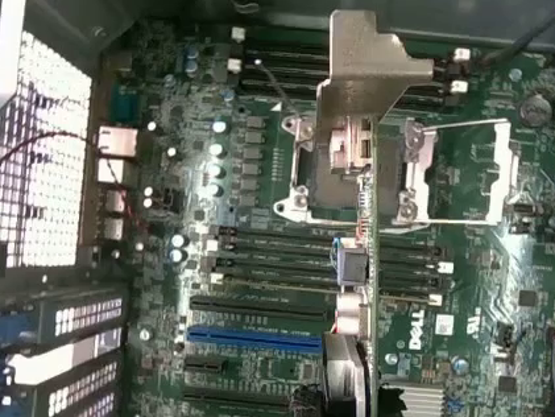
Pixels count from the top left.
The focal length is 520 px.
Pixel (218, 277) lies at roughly 12.9 in from the camera.
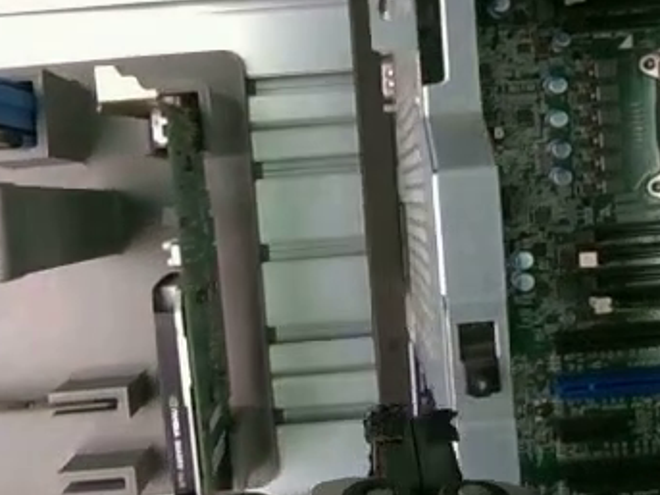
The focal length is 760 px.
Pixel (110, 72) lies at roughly 9.4 in from the camera.
